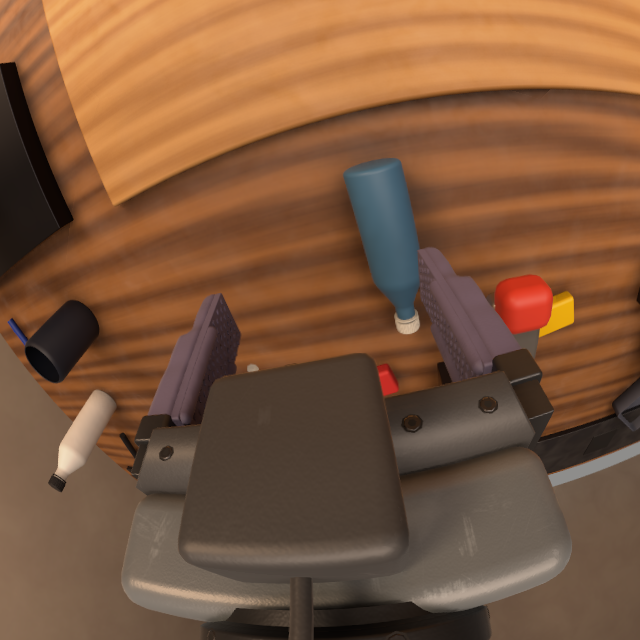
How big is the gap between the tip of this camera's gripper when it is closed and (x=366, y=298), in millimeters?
215

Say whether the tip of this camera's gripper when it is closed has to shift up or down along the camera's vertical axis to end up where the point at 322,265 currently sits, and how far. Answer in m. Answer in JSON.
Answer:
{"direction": "up", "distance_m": 0.046}

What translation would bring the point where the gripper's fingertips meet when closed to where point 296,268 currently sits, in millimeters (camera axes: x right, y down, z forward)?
(-27, -43, 194)

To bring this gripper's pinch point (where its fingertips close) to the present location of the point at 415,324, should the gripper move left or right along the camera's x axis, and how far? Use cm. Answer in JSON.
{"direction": "right", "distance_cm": 10.0}

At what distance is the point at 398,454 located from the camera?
0.200 feet

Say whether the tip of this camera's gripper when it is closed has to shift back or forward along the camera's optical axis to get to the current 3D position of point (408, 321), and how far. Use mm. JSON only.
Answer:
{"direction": "forward", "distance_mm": 175}

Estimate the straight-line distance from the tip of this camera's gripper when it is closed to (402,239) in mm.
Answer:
143

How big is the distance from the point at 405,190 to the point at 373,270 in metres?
0.08

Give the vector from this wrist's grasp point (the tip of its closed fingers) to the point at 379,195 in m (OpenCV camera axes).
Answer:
(0.046, -0.088, 0.089)

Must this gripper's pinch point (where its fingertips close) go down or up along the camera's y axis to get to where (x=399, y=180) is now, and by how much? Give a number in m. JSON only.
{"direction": "up", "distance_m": 0.102}

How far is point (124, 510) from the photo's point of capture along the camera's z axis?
1102 millimetres

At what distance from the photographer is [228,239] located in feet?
1.11

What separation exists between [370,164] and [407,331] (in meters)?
0.18

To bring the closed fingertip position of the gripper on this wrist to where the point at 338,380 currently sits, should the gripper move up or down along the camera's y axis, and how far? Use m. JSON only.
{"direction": "down", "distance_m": 0.022}

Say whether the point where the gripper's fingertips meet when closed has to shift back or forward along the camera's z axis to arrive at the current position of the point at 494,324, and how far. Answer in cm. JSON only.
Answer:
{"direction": "back", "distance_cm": 6.3}

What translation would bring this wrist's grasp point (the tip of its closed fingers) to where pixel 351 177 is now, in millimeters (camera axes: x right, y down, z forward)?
(24, -103, 89)

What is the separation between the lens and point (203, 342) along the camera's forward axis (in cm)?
12.5

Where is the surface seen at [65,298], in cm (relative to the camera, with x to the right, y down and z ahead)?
(-40.5, -3.4, 41.0)

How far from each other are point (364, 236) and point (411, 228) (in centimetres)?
4.2

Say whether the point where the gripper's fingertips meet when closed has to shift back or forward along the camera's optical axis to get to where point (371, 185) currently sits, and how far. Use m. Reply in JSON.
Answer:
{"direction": "forward", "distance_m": 0.085}
